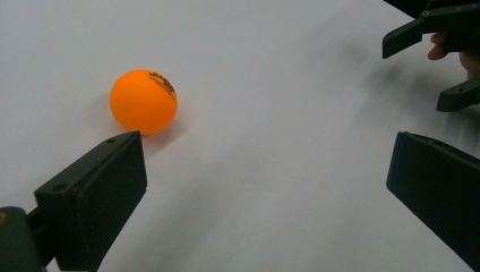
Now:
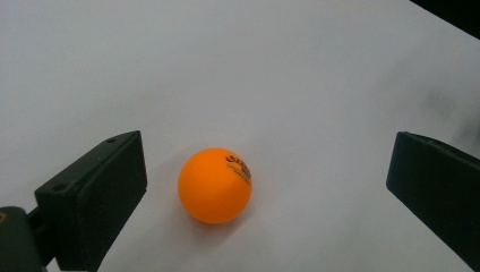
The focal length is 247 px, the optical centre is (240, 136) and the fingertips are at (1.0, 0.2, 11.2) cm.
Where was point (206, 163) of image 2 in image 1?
[131, 78]
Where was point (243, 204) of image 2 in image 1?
[168, 114]
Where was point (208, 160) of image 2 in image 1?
[133, 76]
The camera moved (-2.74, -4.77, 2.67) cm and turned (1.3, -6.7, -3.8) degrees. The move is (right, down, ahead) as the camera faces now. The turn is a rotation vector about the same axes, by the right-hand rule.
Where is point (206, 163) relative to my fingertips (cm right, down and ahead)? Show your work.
Match in image 1: (131, 78)
Lens distortion: small
Without the rotation = (131, 78) rotated by (-1.3, 6.7, 3.8) degrees = (168, 80)
Disparity in y = 80 - 163 = -83 px
Pixels from centre = 80 - 136 = -56 px
Depth = (focal length × move down - pixels from centre × move ahead) / disparity = (247 × (-4.77) - (-56) × 2.67) / (-83) = (-1178.19 - (-149.52)) / (-83) = -1028.67 / (-83) = 12.4 cm
Right of the camera = (x - centre x) × depth / focal length = (206 - 240) × 12.4 / 247 = -1.7 cm
Down from the camera = (y - centre y) × depth / focal length = (163 - 136) × 12.4 / 247 = 1.4 cm
From the fingertips = (right, down, depth) - fingertips = (-1.7, 1.4, 12.4) - (1.0, 0.2, 11.2) = (-2.7, 1.2, 1.2) cm
Between the fingers? maybe
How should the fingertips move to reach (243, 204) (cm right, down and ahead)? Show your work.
Match in image 1: (168, 114)
Lens distortion: small
Without the rotation = (168, 114) rotated by (-1.3, 6.7, 3.8) degrees = (200, 116)
Disparity in y = 116 - 204 = -88 px
Pixels from centre = 116 - 136 = -20 px
Depth = (focal length × move down - pixels from centre × move ahead) / disparity = (247 × (-4.77) - (-20) × 2.67) / (-88) = (-1178.19 - (-53.4)) / (-88) = -1124.79 / (-88) = 12.8 cm
Right of the camera = (x - centre x) × depth / focal length = (243 - 240) × 12.8 / 247 = 0.2 cm
Down from the camera = (y - centre y) × depth / focal length = (204 - 136) × 12.8 / 247 = 3.5 cm
From the fingertips = (right, down, depth) - fingertips = (0.2, 3.5, 12.8) - (1.0, 0.2, 11.2) = (-0.8, 3.3, 1.6) cm
Between the fingers? no
